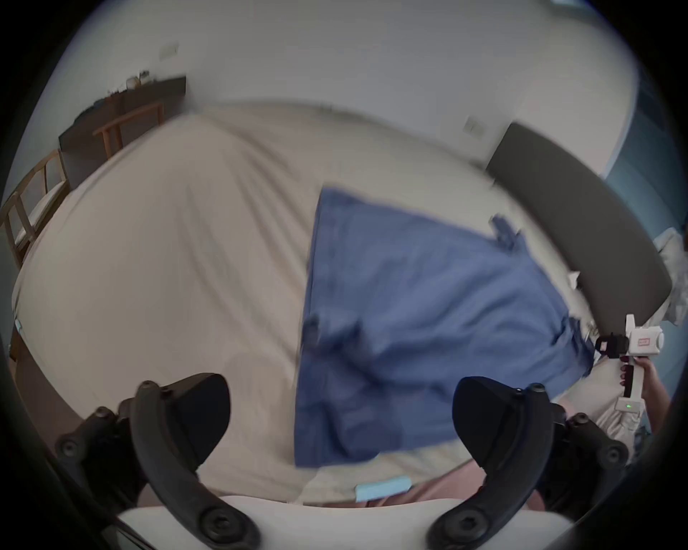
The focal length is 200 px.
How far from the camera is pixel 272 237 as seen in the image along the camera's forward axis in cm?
23.8

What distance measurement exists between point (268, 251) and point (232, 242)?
0.154 feet

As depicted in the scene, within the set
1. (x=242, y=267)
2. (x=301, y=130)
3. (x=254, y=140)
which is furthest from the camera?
(x=301, y=130)

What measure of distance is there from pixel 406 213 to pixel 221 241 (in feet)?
0.962

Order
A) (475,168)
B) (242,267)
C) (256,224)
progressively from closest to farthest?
(242,267), (256,224), (475,168)

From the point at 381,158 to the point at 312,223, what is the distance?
0.404m

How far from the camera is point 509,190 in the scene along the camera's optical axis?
101.7cm

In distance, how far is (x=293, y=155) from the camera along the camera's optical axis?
1.310ft

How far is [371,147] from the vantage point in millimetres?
580

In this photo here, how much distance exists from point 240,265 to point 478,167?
1.743m

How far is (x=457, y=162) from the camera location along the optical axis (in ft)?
3.127

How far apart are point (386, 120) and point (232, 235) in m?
1.343

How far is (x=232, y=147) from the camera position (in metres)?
0.377

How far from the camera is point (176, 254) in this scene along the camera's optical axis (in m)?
0.185

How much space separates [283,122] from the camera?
574mm

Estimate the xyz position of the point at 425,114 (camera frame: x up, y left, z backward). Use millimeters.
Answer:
(1080, -537, -1007)

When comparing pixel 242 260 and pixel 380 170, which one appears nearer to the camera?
pixel 242 260

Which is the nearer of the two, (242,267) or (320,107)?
(242,267)

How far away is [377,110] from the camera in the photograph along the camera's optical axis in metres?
1.011

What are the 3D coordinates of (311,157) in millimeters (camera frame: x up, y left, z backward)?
(272, 75, -413)

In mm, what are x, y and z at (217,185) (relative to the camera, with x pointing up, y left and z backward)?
(150, 210, -276)

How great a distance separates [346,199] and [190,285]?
26.2 centimetres

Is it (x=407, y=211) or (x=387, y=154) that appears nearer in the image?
(x=407, y=211)
